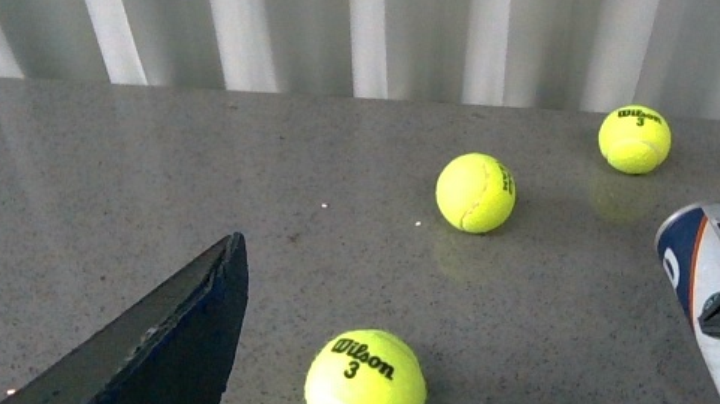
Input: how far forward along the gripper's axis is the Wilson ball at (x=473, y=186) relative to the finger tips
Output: Approx. 32.4 cm.
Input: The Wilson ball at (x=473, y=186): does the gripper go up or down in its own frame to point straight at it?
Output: Down.
